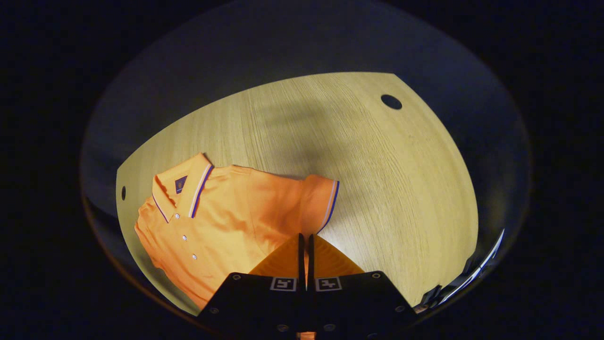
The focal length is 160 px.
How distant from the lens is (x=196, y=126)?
26.5 centimetres

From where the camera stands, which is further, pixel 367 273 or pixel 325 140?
pixel 325 140

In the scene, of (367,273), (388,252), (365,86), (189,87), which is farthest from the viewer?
(365,86)

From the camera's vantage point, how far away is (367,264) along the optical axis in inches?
6.66

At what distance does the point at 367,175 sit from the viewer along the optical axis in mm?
213

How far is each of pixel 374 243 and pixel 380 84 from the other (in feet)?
1.307

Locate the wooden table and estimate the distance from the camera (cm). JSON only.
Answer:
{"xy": [377, 165], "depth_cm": 21.8}

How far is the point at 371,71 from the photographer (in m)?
0.295

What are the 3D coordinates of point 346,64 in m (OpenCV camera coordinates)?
(0.106, -0.301, 0.263)

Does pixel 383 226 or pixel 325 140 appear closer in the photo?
pixel 383 226

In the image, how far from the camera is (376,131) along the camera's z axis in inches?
9.39

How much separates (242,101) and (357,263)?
0.398 m

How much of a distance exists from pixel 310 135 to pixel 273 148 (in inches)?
2.49

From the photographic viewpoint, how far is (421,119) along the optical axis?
24.8 centimetres

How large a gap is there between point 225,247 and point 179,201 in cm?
13.2

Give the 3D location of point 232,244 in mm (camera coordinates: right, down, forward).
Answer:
(-103, 117, 185)

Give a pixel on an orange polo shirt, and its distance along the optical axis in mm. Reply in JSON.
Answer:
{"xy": [222, 222], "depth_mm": 198}

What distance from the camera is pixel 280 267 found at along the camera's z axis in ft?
0.290

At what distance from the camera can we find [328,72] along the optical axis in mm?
294
